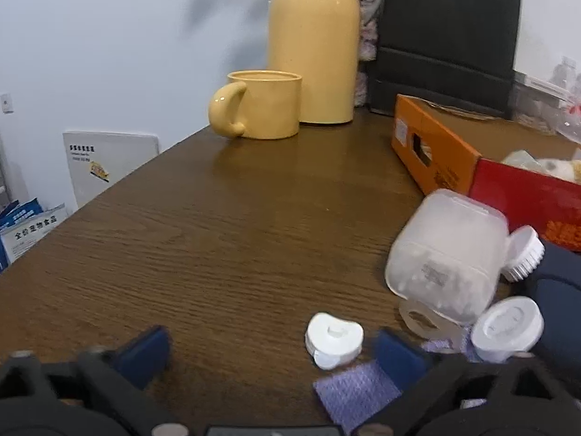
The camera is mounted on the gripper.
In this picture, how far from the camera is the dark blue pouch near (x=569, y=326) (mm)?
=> 128 millimetres.
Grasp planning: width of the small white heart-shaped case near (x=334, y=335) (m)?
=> 0.027 metres.
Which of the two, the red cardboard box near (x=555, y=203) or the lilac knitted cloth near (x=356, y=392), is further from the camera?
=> The red cardboard box.
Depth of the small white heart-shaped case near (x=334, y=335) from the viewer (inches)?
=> 6.1 inches.
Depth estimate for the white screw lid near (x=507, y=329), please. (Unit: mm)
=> 141 millimetres.
